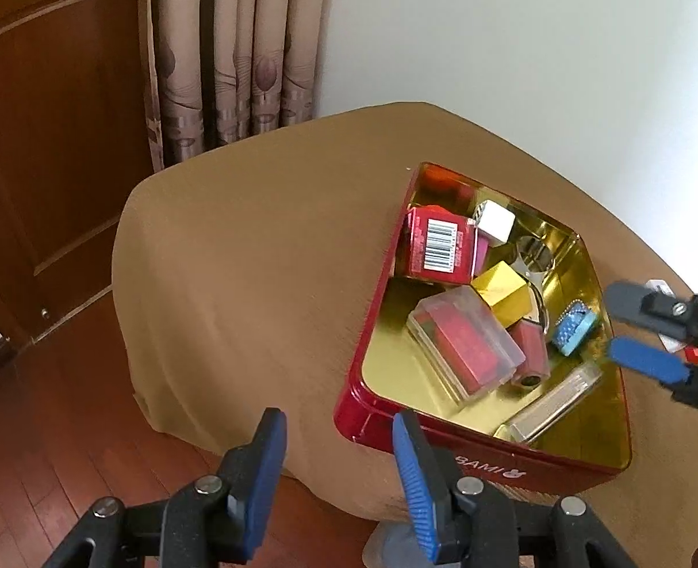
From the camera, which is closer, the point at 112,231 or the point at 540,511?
the point at 540,511

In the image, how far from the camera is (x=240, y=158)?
38.1 centimetres

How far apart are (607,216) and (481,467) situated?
1.867ft

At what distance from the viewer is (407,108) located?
61.0 cm

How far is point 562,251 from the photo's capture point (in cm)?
31.2

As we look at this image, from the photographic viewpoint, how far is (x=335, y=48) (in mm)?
721

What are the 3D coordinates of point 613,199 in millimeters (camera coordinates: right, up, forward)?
(480, 167, 502)

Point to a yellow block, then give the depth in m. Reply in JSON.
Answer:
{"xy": [500, 291], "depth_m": 0.225}

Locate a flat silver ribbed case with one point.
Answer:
(555, 409)

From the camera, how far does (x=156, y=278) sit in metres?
0.31

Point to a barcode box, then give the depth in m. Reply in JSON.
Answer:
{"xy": [437, 242], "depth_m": 0.220}

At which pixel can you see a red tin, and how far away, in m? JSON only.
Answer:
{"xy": [483, 458], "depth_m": 0.151}

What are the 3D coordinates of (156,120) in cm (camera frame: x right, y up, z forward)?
(-39.5, 35.3, 60.6)

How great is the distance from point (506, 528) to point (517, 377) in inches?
7.04

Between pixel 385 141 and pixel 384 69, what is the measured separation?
34.7cm

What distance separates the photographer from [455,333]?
8.51 inches

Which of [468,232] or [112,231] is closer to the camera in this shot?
[468,232]

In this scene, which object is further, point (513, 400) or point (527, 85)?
point (527, 85)

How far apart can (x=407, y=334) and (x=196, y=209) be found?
22.4cm

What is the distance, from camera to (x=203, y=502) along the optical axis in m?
0.06

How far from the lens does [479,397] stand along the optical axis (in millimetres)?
212
